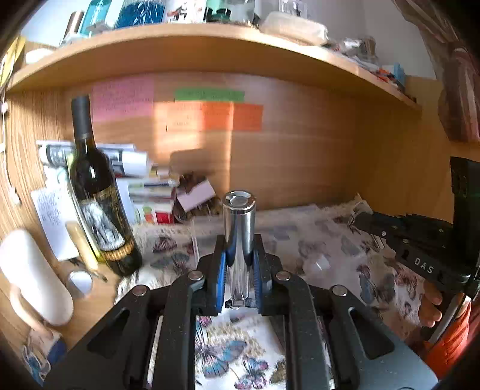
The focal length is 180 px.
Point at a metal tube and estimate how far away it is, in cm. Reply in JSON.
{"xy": [239, 203], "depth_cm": 9.0}
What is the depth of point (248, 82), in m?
0.33
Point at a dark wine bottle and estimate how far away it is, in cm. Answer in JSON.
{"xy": [92, 176], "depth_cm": 17.5}
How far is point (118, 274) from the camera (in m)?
0.24
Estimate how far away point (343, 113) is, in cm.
41.8
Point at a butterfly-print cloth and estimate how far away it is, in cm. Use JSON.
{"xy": [329, 247], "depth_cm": 35.1}
